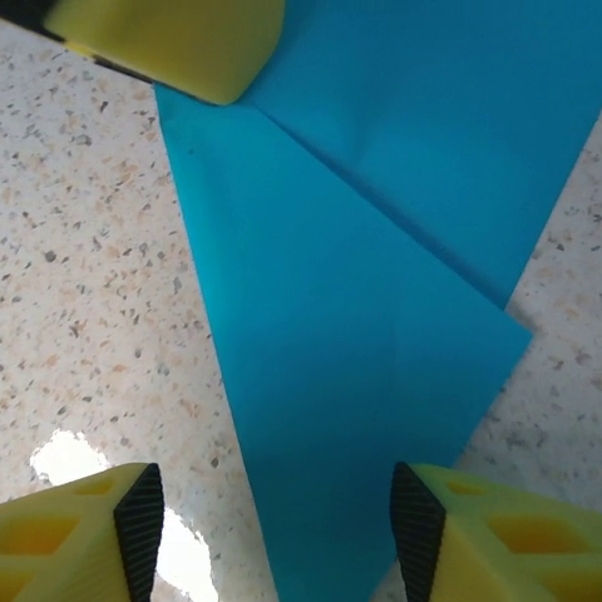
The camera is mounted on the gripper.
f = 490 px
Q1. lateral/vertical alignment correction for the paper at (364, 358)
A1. 21 mm right, 10 mm up

